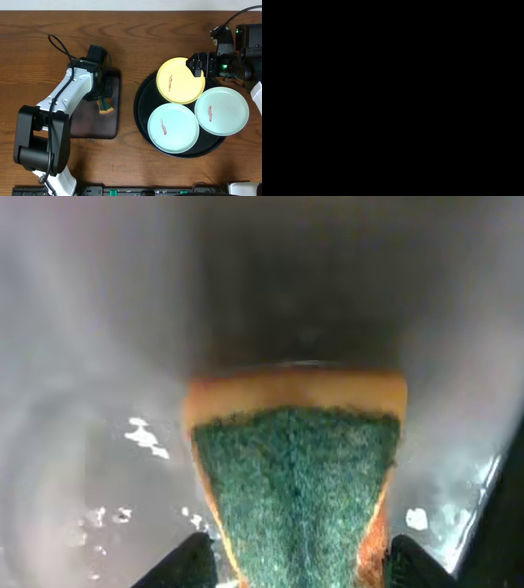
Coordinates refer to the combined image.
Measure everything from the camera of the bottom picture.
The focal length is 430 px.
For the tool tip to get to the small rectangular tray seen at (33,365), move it 7 cm to the left, 3 cm up and 4 cm forward.
